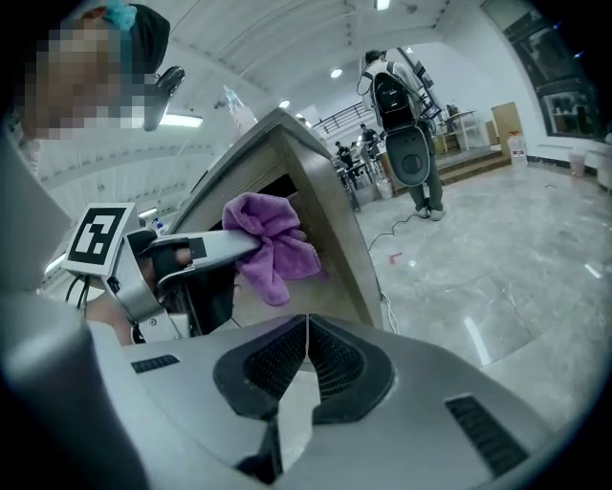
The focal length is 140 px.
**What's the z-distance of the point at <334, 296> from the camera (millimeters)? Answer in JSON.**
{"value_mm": 219}

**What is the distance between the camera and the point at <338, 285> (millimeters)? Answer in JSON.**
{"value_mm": 206}

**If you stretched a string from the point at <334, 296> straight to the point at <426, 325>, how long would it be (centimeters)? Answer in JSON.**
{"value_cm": 59.8}

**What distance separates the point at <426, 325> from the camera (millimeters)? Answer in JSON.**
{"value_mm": 464}

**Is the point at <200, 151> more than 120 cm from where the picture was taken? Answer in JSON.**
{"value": true}

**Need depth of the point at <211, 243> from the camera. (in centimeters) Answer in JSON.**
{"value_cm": 12.3}

